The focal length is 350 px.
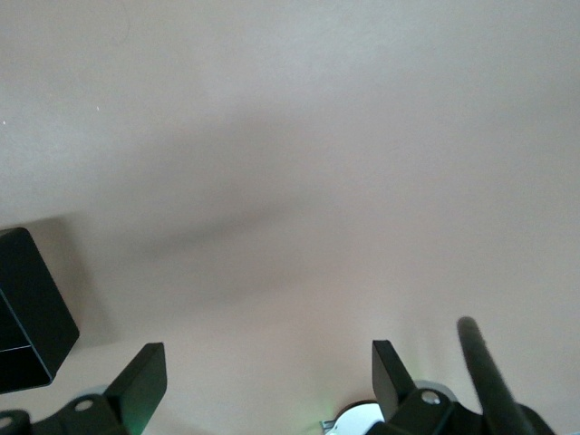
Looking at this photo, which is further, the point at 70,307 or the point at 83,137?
the point at 70,307

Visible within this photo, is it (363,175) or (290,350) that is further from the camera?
(290,350)

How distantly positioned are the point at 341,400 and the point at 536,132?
0.589m

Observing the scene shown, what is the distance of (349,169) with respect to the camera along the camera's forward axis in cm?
53.7

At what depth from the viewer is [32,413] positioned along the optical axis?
2.307 ft

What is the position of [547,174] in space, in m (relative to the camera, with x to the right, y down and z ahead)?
(0.399, -0.070, 0.543)

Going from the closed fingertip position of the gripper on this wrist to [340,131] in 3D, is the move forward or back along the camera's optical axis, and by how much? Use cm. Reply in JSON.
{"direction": "forward", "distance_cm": 35.3}

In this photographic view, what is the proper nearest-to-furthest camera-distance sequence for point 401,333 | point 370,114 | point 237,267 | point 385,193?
1. point 370,114
2. point 385,193
3. point 237,267
4. point 401,333

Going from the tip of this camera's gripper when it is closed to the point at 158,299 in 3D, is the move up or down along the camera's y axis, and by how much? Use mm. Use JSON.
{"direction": "down", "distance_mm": 82}

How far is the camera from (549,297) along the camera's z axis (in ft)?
2.041

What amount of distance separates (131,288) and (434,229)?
0.522 metres

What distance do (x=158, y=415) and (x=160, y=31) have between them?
70.4 cm

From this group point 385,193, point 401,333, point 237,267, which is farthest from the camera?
point 401,333

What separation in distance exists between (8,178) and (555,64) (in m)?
0.821

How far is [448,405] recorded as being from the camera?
100 mm

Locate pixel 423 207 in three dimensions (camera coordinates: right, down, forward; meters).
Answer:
(0.210, -0.019, 0.559)

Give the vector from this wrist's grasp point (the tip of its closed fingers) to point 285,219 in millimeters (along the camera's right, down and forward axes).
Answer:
(-1, -58, 400)

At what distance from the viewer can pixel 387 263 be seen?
594 mm

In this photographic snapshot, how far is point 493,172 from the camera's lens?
1.774ft

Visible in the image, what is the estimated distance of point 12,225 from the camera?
0.558 metres

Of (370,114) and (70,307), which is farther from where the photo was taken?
(70,307)

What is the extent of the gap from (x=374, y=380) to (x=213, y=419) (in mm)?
696

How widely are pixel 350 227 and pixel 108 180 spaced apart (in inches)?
15.20

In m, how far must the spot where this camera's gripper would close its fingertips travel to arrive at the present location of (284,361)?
0.543

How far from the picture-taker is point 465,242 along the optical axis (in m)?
0.582

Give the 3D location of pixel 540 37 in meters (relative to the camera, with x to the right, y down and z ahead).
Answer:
(0.339, -0.248, 0.475)

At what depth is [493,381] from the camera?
0.109m
